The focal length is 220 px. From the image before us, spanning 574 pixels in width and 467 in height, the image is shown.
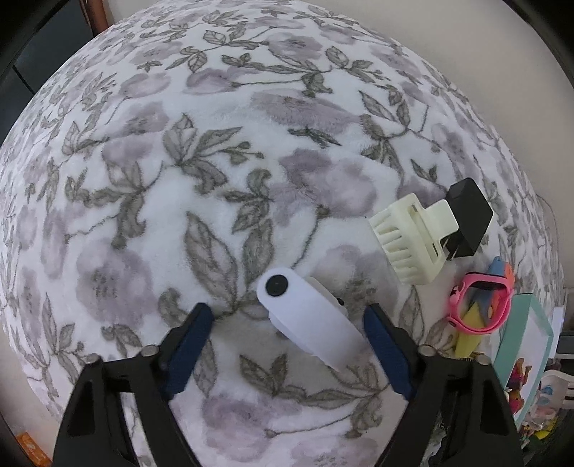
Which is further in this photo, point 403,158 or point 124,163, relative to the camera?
point 403,158

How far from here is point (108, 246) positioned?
4.43 inches

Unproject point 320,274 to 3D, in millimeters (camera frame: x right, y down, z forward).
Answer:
(20, 16, 127)

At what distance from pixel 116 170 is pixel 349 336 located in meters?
0.182

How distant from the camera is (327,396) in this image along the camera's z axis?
0.378ft

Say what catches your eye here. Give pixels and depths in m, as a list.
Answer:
- floral blanket (251,151): 0.133 m

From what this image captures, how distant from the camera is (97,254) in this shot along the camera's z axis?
0.362 ft

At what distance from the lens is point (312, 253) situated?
0.128 meters

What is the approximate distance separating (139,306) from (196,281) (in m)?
0.043

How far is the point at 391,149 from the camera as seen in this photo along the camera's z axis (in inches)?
5.76

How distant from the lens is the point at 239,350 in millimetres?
114

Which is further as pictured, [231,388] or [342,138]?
[342,138]

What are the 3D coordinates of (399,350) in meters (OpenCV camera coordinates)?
(0.045, 0.041, 0.072)

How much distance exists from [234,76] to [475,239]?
23.6 cm

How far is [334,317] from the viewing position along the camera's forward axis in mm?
80

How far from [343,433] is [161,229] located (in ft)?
0.605

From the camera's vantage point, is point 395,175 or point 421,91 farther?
point 421,91

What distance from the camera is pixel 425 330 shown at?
130mm
